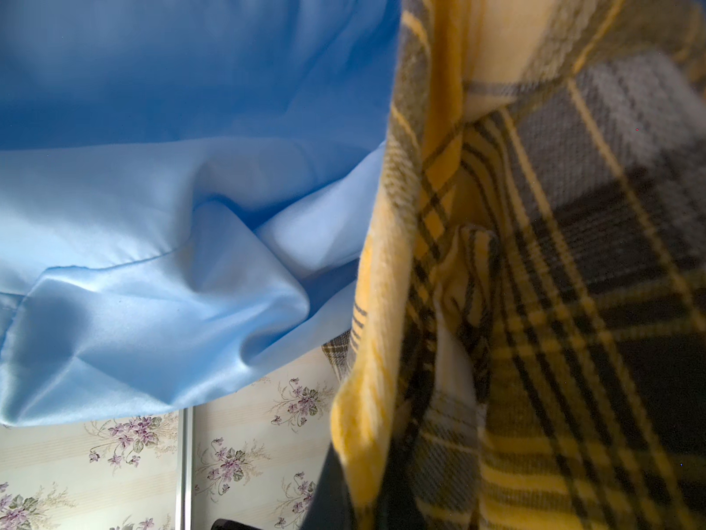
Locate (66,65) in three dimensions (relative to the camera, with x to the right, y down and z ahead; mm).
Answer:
(-120, -78, 127)

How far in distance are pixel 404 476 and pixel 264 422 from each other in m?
0.802

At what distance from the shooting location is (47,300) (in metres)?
0.136

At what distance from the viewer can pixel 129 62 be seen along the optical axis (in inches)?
5.35

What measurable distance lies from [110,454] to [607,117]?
0.932 m

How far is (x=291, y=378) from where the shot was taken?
808mm

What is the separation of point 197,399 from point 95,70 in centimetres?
16.2

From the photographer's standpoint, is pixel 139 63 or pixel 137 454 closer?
pixel 139 63

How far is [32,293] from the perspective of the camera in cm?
13.2

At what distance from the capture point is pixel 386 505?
6.2 cm

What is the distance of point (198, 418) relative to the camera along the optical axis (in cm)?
72.5

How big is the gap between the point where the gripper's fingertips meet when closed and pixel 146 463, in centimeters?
82.5

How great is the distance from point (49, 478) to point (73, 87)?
2.767 feet

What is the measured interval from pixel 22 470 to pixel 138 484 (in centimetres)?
20.9

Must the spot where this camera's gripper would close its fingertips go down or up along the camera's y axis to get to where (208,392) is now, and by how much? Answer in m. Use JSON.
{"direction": "down", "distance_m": 0.021}

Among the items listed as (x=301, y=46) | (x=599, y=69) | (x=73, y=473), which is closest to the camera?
(x=599, y=69)

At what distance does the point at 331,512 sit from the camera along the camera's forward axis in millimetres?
60

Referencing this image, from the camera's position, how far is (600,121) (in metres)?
0.066

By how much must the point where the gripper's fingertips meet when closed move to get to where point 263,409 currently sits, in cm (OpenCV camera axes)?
(-23.1, 29.4, 67.5)

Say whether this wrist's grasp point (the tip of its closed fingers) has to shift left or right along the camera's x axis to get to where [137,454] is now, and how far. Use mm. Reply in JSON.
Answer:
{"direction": "left", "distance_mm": 481}

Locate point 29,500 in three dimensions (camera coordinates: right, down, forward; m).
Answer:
(-0.635, 0.430, 0.605)

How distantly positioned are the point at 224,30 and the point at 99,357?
0.542 ft

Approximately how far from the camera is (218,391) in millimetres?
181

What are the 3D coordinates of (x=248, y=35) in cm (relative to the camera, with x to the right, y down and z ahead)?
(-5.3, -10.8, 15.1)

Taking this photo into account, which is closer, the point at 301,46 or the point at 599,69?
the point at 599,69

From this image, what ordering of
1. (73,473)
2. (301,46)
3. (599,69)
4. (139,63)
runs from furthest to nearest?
(73,473) → (301,46) → (139,63) → (599,69)
